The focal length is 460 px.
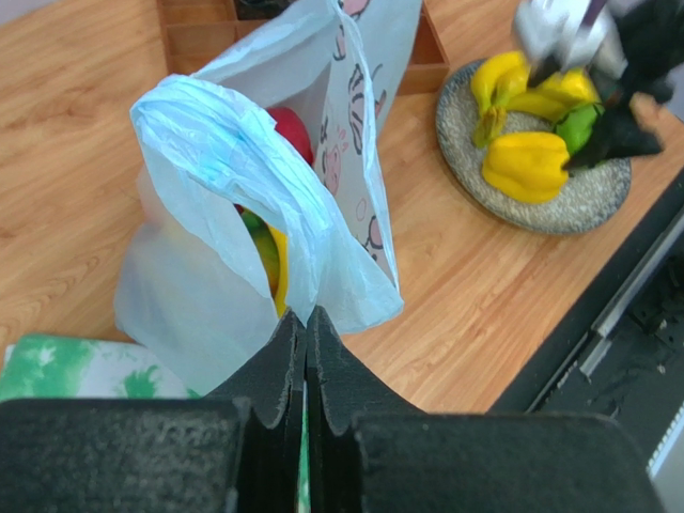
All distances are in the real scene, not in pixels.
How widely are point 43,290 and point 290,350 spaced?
0.427m

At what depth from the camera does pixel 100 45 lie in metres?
0.546

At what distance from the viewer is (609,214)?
593 mm

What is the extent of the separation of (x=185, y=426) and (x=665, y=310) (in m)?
0.668

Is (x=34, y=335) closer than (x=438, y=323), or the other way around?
(x=34, y=335)

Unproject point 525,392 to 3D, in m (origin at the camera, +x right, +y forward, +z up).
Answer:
(0.195, 0.504, -0.146)

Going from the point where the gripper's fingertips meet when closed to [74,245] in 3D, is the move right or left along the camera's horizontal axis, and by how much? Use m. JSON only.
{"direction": "left", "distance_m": 0.261}

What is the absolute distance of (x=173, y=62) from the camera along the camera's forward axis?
1.798ft

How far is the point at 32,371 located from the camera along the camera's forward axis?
0.375 meters

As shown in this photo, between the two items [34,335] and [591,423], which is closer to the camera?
[591,423]

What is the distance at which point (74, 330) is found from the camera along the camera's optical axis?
1.378 feet

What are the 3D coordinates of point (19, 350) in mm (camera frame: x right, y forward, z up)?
(-280, 378, -81)

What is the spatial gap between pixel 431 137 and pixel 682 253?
0.343 m

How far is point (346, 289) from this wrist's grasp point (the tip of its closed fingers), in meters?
0.016

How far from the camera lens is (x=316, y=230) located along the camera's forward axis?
0.462ft

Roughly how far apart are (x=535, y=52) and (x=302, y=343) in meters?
0.292

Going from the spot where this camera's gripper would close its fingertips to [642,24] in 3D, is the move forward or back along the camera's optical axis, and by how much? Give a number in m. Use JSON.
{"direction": "forward", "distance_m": 0.186}

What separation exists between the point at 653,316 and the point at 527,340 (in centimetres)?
16.7

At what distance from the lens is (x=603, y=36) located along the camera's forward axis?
313 mm

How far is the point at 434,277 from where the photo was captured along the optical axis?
529 millimetres

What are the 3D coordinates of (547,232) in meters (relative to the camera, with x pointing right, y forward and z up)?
(0.243, 0.566, 0.029)

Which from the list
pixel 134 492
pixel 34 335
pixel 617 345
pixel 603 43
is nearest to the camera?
pixel 134 492

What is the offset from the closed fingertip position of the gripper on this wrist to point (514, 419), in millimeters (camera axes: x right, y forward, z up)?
(24, -115, 8)

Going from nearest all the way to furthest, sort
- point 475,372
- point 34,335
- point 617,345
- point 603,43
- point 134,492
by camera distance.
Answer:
point 134,492
point 603,43
point 34,335
point 475,372
point 617,345

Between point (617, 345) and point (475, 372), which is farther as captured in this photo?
point (617, 345)

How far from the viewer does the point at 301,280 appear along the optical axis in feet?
0.457

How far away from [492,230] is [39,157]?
20.59 inches
